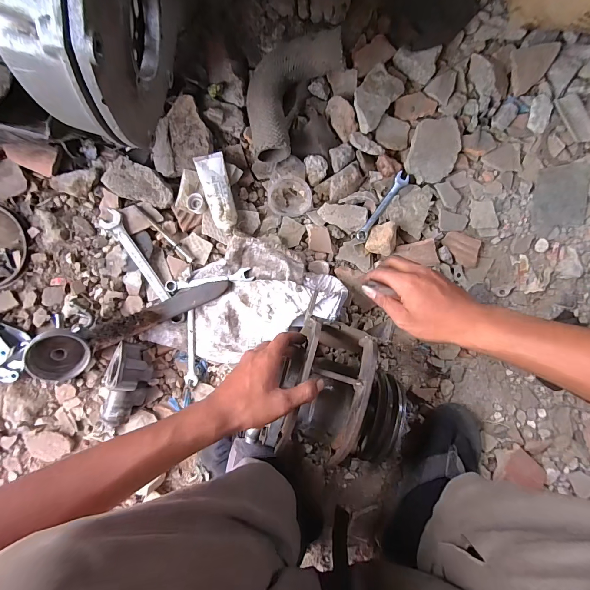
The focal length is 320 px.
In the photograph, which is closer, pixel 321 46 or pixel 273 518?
pixel 273 518

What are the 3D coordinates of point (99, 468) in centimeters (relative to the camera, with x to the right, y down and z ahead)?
(-16.2, 14.3, 26.2)

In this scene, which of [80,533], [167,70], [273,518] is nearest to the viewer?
[80,533]

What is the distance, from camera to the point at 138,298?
515mm

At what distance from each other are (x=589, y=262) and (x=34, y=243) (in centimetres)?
94.2

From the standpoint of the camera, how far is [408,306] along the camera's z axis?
0.357m

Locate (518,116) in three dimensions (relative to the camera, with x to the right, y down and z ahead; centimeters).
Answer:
(39.4, -31.6, 55.8)

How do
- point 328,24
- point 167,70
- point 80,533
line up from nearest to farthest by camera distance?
point 80,533, point 167,70, point 328,24

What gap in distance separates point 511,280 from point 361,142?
1.167ft

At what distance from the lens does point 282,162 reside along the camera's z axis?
52.4cm

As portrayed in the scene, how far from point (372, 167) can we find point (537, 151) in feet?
0.979

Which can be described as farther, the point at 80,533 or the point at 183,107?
the point at 183,107

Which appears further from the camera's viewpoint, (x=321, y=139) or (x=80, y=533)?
(x=321, y=139)

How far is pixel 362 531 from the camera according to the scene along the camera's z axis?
1.704 ft

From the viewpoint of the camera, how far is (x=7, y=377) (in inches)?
19.36

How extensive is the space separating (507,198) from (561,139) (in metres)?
0.138

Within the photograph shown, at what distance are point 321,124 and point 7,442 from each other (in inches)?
28.29

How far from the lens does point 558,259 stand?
1.837ft

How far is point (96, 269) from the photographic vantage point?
516 mm

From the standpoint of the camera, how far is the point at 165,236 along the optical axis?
513mm

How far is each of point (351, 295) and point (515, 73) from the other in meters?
0.466

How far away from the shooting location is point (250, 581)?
0.836 ft

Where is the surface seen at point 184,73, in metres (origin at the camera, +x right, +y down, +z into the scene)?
(-0.174, -0.349, 0.499)
